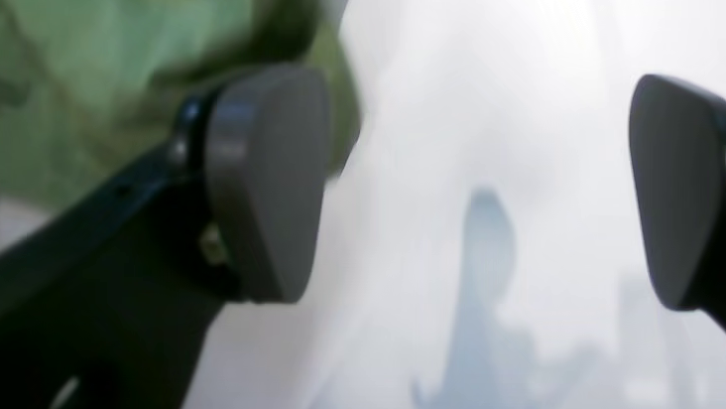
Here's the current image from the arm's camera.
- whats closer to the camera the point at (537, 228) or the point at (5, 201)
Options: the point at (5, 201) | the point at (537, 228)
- the point at (537, 228)
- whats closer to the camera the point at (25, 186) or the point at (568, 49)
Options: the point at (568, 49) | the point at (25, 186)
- the point at (568, 49)
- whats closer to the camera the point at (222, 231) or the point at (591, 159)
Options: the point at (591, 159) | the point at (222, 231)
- the point at (222, 231)
